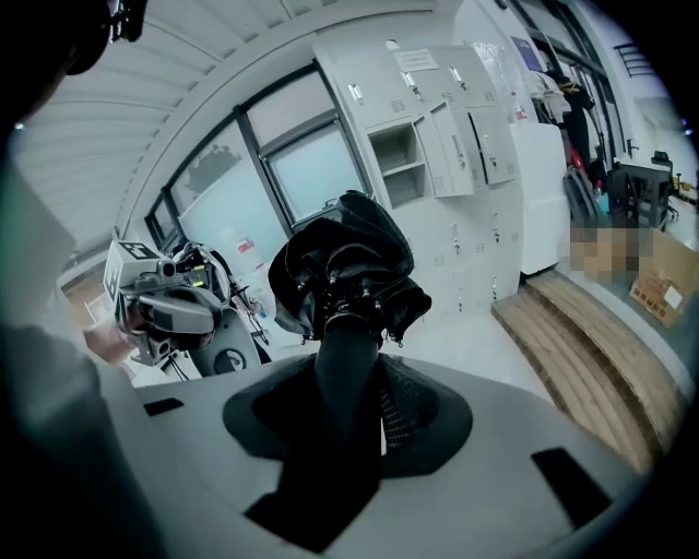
Give me the depth of the spot at (x=451, y=213).
[1] 821 mm [2] 1655 mm [3] 202 mm [4] 408 mm
1
How far off is the spot at (x=427, y=174) from whoever took this picture?
[1] 424 mm [2] 797 mm
2
What's the depth of the spot at (x=209, y=191) in this frame?
[1] 1569 mm [2] 2861 mm
1
What's the distance between the spot at (x=427, y=174) and the spot at (x=251, y=179)?
[1] 1721 mm [2] 820 mm [3] 566 mm [4] 1188 mm
1
